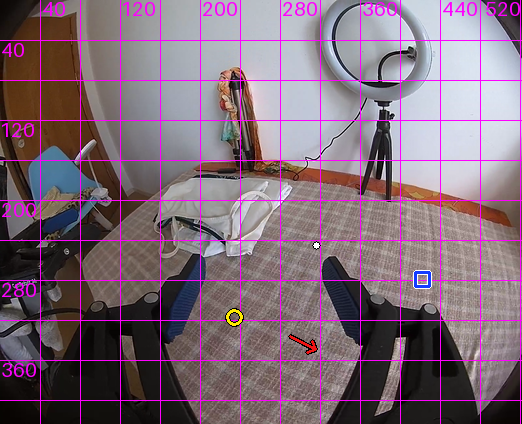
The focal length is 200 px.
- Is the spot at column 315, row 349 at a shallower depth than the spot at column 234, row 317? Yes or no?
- yes
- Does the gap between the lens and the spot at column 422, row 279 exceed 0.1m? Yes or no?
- yes
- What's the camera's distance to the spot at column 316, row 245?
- Its depth is about 0.354m.
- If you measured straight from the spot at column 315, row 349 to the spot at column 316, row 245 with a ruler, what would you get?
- They're about 0.190m apart.
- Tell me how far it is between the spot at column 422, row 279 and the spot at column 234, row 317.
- 0.313m
